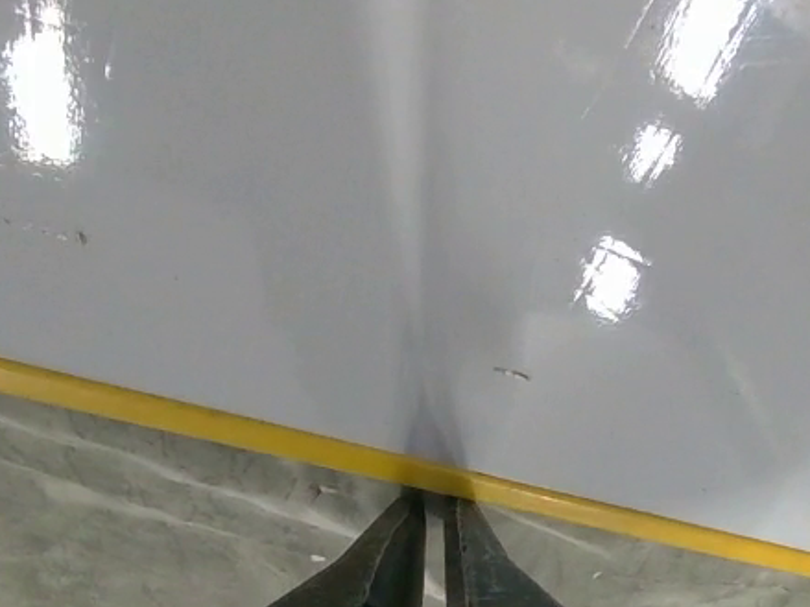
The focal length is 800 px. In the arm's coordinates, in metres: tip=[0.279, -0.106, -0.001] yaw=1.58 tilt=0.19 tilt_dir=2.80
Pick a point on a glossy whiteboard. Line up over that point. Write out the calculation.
Glossy whiteboard: at (742, 251)
Where the gripper would land: (428, 508)
Offset right in the image: about 0.047 m
Offset up in the image: about 0.055 m
Image right, in the arm's axes = (cos(yaw), sin(yaw)) = (cos(1.58), sin(1.58)) = (-0.009, 1.000)
Image up, in the arm's axes = (-sin(yaw), cos(yaw)) = (-1.000, -0.009)
Move = offset right * image right + offset up * image up = 0.047 * (-0.009, 1.000) + 0.055 * (-1.000, -0.009) = (-0.055, 0.047) m
New position = tip + move = (0.279, -0.106) + (-0.055, 0.047) = (0.224, -0.059) m
Length of the move = sqrt((-0.055)^2 + 0.047^2) = 0.072 m
Lined up already (within 0.02 m)? 0.072 >= 0.02, so no
